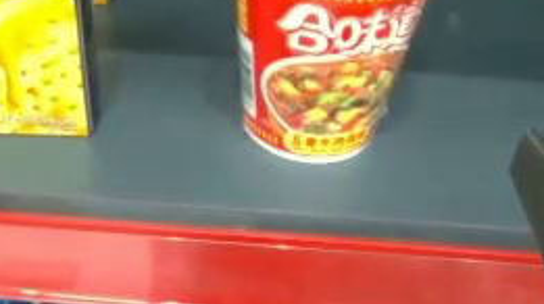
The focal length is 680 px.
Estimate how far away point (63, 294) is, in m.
0.296
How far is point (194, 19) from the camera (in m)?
0.400
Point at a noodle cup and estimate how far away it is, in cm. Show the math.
Pixel: (338, 13)
Edge pixels: (237, 28), (422, 11)
Span in pixels = √((422 - 237)² + (28 - 11)²) = 186 px
True span ≈ 7.3 cm
Depth = focal length · true span / span in pixels = 680 · 7.3 / 186 = 26.7 cm
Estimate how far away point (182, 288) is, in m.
0.292
